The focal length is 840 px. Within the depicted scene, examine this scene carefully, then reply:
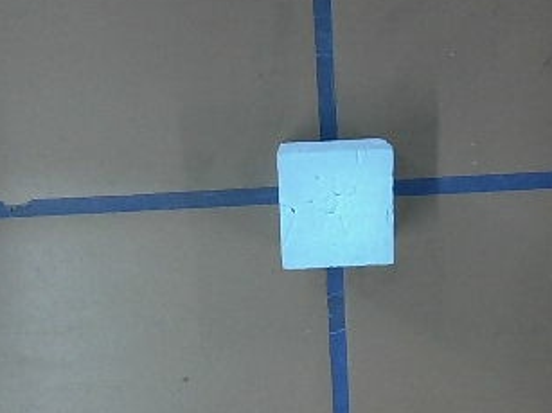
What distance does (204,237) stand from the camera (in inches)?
19.36

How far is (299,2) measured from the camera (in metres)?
0.473

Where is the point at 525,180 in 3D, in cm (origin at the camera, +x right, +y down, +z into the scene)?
(14.4, -1.5, 48.1)

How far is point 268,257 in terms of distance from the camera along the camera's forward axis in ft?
1.614

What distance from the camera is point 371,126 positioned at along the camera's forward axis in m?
0.480

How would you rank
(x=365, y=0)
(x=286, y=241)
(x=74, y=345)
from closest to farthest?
(x=286, y=241)
(x=365, y=0)
(x=74, y=345)

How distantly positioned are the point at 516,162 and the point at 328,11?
0.137 m

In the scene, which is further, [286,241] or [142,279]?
[142,279]

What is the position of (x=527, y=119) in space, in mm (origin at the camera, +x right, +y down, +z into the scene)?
(143, -49, 477)

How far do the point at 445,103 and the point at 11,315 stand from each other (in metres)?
0.283

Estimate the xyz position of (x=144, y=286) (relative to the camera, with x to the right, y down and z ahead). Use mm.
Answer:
(-78, 48, 496)

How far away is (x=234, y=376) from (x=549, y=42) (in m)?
0.265

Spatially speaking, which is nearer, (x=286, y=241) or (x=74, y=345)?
(x=286, y=241)

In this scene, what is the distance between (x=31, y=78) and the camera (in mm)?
483

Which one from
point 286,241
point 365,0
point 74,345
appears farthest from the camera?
point 74,345

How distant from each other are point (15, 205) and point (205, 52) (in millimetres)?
142

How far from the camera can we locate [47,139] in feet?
1.596

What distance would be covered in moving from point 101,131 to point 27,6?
7.8cm

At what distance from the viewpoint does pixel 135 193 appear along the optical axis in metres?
0.489

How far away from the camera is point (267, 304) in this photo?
496 millimetres

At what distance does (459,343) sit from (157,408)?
18.8 centimetres

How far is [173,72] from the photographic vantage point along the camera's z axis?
1.574ft
